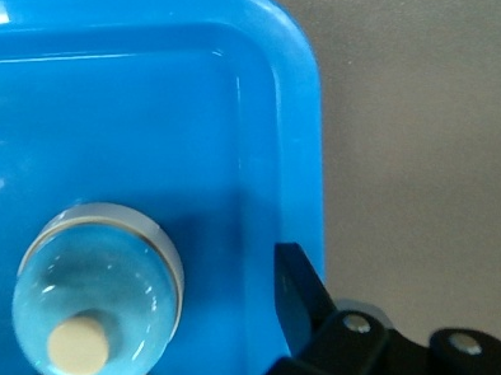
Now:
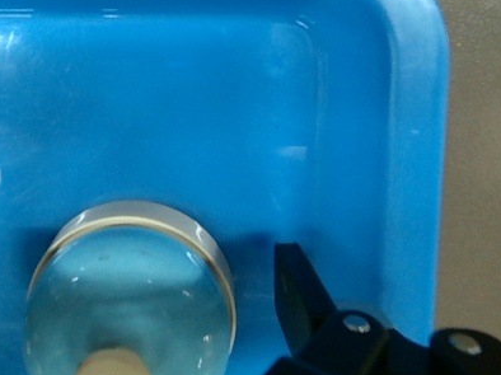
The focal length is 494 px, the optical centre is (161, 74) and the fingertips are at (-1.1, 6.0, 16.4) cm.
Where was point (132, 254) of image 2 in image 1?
[94, 246]
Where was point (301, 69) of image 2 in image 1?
[221, 90]
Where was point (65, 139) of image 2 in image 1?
[43, 155]
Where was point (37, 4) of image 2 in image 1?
[19, 52]
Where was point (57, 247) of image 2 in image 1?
[39, 241]
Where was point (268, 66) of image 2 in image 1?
[196, 90]
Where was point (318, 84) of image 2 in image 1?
[234, 101]
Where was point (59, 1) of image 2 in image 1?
[34, 49]
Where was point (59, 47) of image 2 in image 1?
[37, 84]
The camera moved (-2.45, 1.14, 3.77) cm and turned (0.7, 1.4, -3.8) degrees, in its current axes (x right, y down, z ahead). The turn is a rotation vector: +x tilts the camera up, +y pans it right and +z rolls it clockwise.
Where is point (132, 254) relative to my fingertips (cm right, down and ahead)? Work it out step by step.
Match in image 1: (94, 246)
Lens distortion: small
With the camera's turn undone = (94, 246) rotated by (-0.7, -1.4, 3.8) degrees = (70, 248)
Parallax in x = 70 - 132 = -62 px
Pixels from centre = 70 - 161 = -91 px
Depth = (focal length * move right - pixels from centre * move ahead) / parallax = (494 * (-2.45) - (-91) * 3.77) / (-62) = (-1210.3 - (-343.07)) / (-62) = -867.23 / (-62) = 14.0 cm
Right of the camera = (x - centre x) * depth / focal length = (132 - 161) * 14.0 / 494 = -0.8 cm
Down from the camera = (y - centre y) * depth / focal length = (254 - 74) * 14.0 / 494 = 5.1 cm
From the fingertips = (right, down, depth) - fingertips = (-0.8, 5.1, 14.0) - (-1.1, 6.0, 16.4) = (0.3, -0.9, -2.4) cm
If I closed now, would that point be between the fingertips? maybe
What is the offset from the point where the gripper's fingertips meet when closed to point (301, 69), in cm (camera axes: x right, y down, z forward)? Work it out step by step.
Match in image 1: (221, 90)
Lens distortion: small
With the camera's turn undone = (221, 90) rotated by (-0.7, -1.4, 3.8) degrees = (207, 100)
Parallax in x = 207 - 301 = -94 px
Pixels from centre = 207 - 161 = 46 px
Depth = (focal length * move right - pixels from centre * move ahead) / parallax = (494 * (-2.45) - 46 * 3.77) / (-94) = (-1210.3 - 173.42) / (-94) = -1383.72 / (-94) = 14.7 cm
Right of the camera = (x - centre x) * depth / focal length = (301 - 161) * 14.7 / 494 = 4.2 cm
Down from the camera = (y - centre y) * depth / focal length = (69 - 74) * 14.7 / 494 = -0.1 cm
From the fingertips = (right, down, depth) - fingertips = (4.2, -0.1, 14.7) - (-1.1, 6.0, 16.4) = (5.3, -6.1, -1.7) cm
If I closed now, would that point be between the fingertips? no
